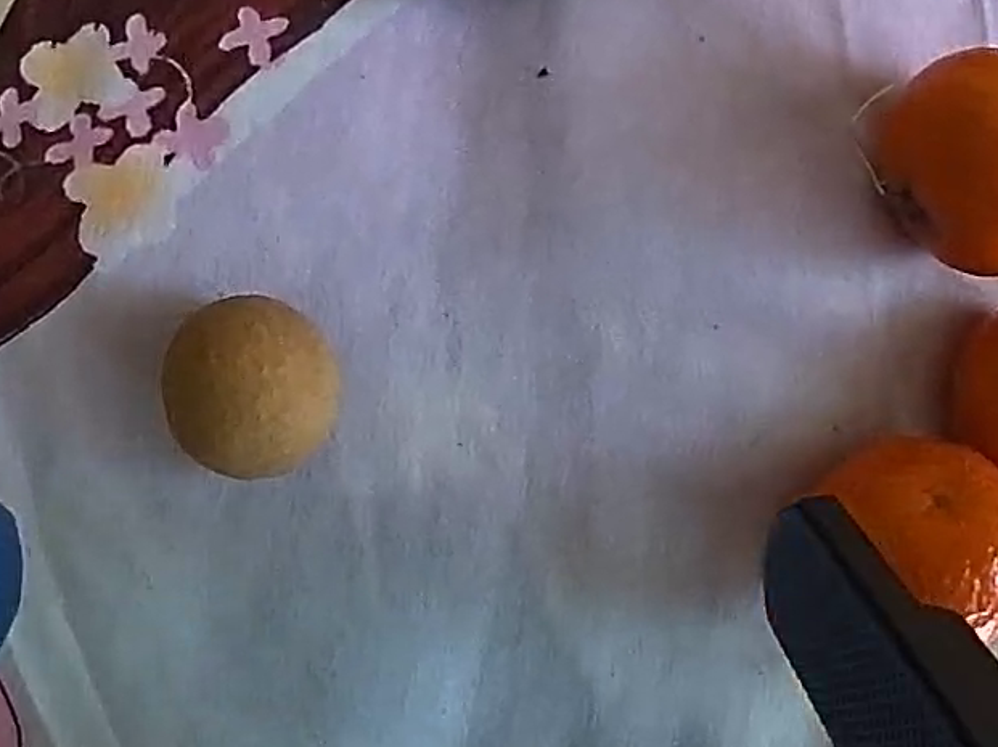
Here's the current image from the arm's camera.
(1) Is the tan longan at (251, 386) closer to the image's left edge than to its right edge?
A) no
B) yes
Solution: B
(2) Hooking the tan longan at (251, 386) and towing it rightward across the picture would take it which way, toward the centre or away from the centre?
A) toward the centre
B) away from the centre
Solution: A
